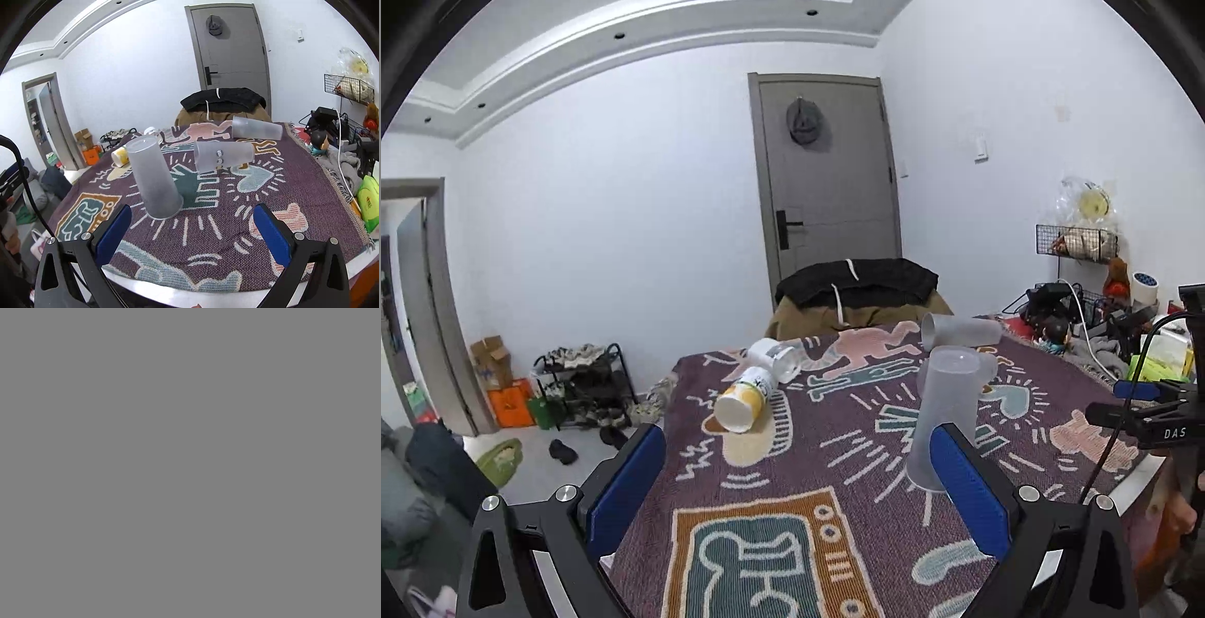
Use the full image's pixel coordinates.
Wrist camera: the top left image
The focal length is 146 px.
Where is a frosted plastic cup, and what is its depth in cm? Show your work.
Location: (155, 180)
Endpoints: (136, 184), (169, 170)
Size in pixels = sqrt((169 - 136)^2 + (184 - 170)^2) = 36 px
True size ≈ 6.5 cm
Depth = focal length * true size / size in pixels = 146 * 6.5 / 36 = 26.4 cm
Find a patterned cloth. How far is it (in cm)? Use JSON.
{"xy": [236, 220], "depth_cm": 24.0}
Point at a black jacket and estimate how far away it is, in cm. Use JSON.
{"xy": [223, 99], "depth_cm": 76.8}
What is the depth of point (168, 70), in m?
1.57
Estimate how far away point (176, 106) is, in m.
1.83
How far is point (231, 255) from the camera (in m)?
0.19
